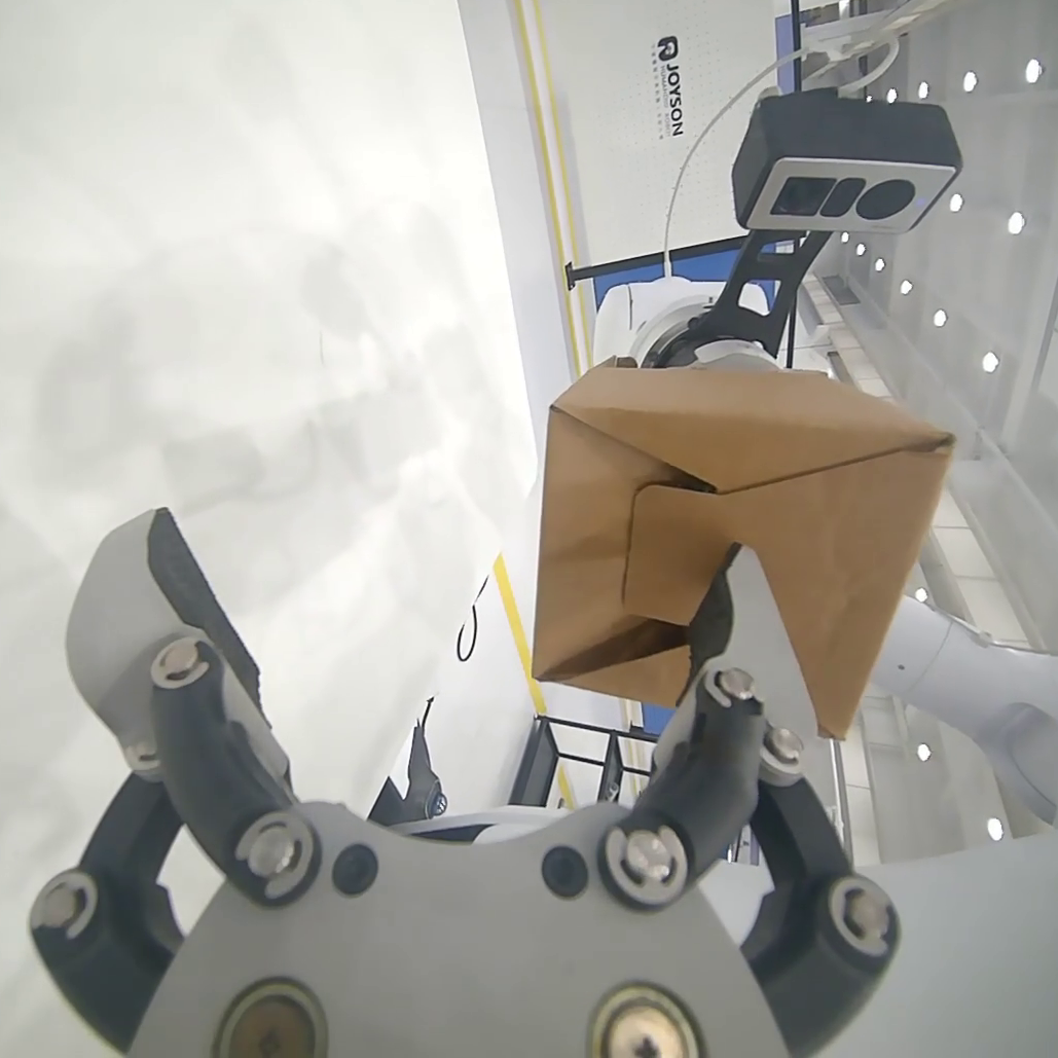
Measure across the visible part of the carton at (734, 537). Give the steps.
True size ≈ 8.9 cm
Endpoints: (543, 501), (909, 571)
Apparent size = √((909 - 543)² + (571 - 501)²) = 373 px
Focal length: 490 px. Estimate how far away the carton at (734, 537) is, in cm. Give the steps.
Distance from the camera = focal length × true size / apparent size = 490 × 8.9 / 373 = 11.7 cm
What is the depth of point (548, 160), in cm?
250.4
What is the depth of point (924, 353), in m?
4.925
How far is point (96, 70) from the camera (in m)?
0.174
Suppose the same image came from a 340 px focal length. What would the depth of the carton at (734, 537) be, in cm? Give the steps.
Distance from the camera = focal length × true size / apparent size = 340 × 8.9 / 373 = 8.1 cm
